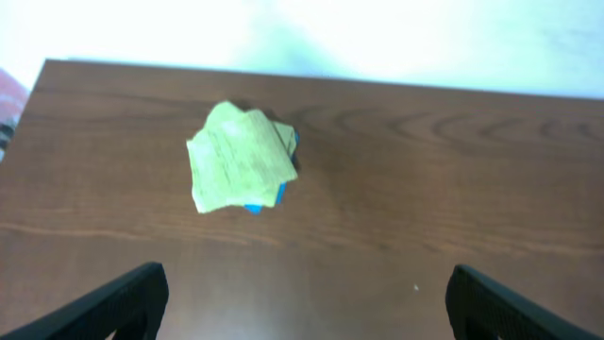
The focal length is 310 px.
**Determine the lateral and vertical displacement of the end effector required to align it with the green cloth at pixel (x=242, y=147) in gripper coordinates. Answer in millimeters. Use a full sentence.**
To center the green cloth at pixel (x=242, y=147) on the tool axis, the gripper moves 101 millimeters to the left and 114 millimeters down.

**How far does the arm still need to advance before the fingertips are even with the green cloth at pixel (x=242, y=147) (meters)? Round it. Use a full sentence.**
To be level with the green cloth at pixel (x=242, y=147), the gripper must still advance 0.39 meters.

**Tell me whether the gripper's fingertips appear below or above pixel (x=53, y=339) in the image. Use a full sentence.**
The gripper's fingertips appear above pixel (x=53, y=339) in the image.

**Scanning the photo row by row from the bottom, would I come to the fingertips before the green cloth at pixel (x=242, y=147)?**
Yes.

